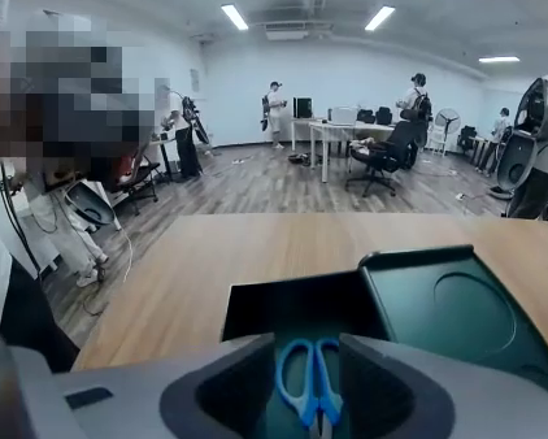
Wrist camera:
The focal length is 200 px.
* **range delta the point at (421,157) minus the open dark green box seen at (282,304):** 3.70 m
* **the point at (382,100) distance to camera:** 4.30 m
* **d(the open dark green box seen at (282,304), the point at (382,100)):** 5.93 m
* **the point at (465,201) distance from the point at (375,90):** 3.87 m
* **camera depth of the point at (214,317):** 0.21 m
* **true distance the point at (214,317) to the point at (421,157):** 5.41 m
